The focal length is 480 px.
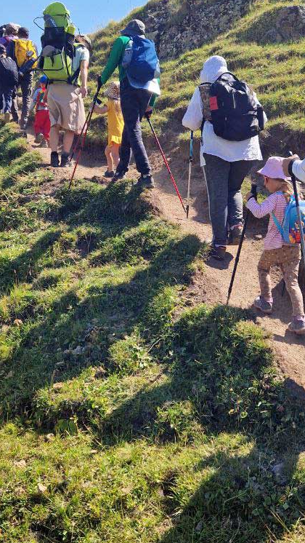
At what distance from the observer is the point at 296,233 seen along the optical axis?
242 inches

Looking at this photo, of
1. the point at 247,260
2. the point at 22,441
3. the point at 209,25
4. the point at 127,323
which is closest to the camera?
the point at 22,441

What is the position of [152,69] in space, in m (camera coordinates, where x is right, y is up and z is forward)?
(0.00, 3.63, 8.19)

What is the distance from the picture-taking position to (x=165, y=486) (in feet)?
15.6

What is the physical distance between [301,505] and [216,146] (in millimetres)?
4649

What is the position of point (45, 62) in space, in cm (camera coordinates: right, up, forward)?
(-215, 418, 909)

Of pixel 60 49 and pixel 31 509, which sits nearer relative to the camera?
pixel 31 509

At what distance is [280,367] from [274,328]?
85cm

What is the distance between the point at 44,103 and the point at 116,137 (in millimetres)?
2781

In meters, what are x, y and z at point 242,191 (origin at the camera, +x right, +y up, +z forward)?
(1.86, 1.65, 9.73)

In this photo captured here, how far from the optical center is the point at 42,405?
18.9 feet

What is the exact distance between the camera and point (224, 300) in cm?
682

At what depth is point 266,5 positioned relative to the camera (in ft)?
63.9

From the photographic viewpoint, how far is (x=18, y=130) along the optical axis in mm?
14188

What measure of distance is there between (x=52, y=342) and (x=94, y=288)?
45.7 inches

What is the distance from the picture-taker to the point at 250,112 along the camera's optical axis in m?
6.88

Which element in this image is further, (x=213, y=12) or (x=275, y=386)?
(x=213, y=12)

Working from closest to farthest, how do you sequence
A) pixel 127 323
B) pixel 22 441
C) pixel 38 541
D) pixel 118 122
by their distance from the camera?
pixel 38 541 → pixel 22 441 → pixel 127 323 → pixel 118 122

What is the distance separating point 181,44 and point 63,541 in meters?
20.4

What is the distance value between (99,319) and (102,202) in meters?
3.32

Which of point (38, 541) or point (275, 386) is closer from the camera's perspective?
point (38, 541)

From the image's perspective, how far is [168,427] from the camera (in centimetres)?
534

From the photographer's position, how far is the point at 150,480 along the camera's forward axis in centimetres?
481
